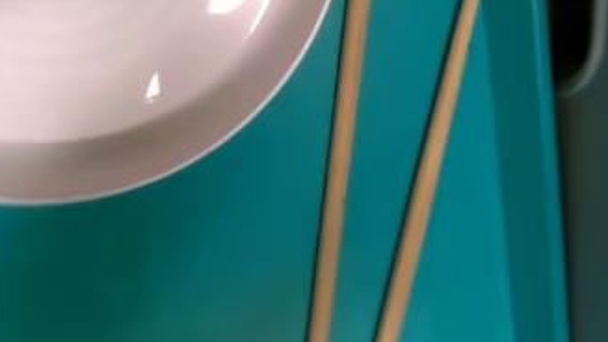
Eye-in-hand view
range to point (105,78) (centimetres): 19.6
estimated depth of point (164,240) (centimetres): 21.1
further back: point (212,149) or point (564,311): point (564,311)
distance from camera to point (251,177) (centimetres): 21.1
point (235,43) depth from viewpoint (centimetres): 19.9
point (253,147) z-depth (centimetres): 21.0
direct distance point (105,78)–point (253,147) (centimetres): 5.3
